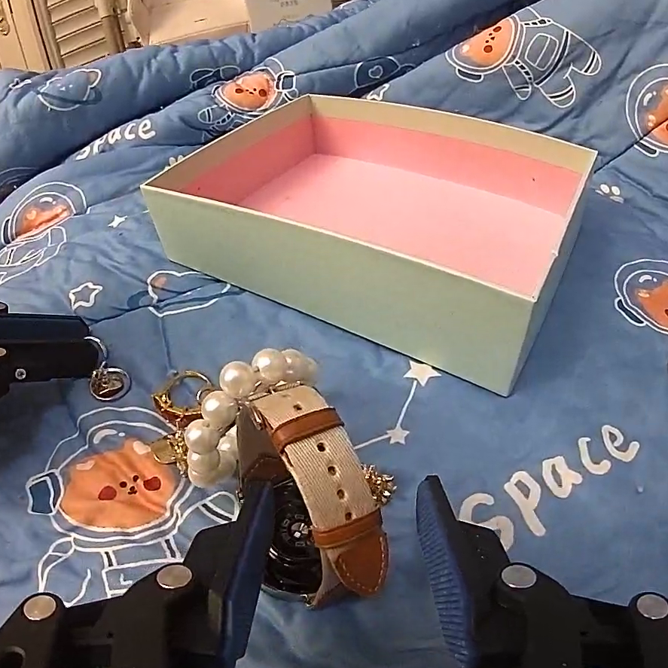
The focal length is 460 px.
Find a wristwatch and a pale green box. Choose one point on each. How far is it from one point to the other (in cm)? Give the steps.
Wristwatch: pixel (288, 431), depth ≈ 10.6 cm
Pale green box: pixel (455, 322), depth ≈ 15.7 cm
Difference in the image plane ≈ 6.0 cm
Depth difference = 15.7 − 10.6 = 5.1 cm
Straight-line distance = √(difference in the image plane² + depth difference²) = √(6.0² + 5.1²) = 7.9 cm
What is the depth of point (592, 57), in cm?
23.4
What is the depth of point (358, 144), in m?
0.29
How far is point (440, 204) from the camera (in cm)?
26.1
